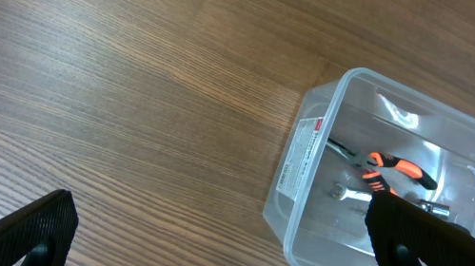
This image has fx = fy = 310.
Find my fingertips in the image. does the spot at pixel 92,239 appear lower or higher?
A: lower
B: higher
A
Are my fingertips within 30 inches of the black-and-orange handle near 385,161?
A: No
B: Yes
B
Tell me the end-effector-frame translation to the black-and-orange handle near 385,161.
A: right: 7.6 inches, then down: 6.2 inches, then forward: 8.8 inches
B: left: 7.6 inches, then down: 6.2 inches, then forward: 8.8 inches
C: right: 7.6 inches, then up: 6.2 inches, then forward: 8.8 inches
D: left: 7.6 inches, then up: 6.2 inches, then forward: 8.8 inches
A
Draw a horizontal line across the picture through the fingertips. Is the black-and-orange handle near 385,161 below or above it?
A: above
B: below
A
